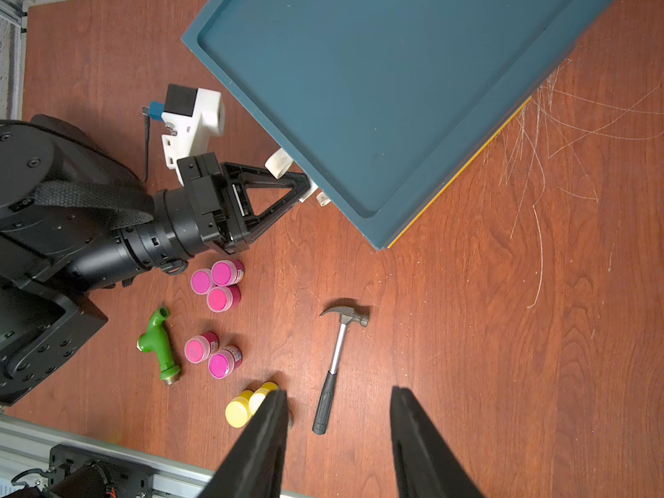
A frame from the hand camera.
Prompt: Now find how far the surface at 235,178 is from the surface at 490,74. Report lengths in metres. Leave out the unit.
Response: 0.216

Prompt: Is the surface at 353,64 or the surface at 235,178 the nearer one?
Response: surface at 353,64

Prompt: What's the camera's distance to the surface at 26,429 (metres)? Leave out the unit.
Response: 0.525

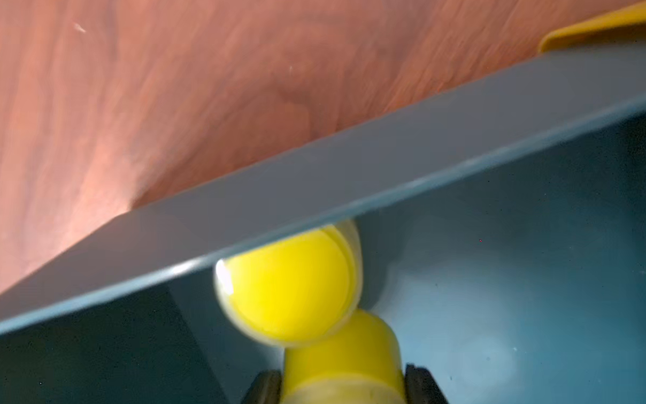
Prompt: Now find how far the surface at 608,183 is from the surface at 81,47. Report lengths in metres. Leave out the unit.
Response: 0.160

Prompt: Is the surface at 536,287 or the surface at 416,86 the nearer one?
Response: surface at 416,86

Prompt: What's the camera's distance to the surface at 608,183 (metres)? Leave out the unit.
Response: 0.111

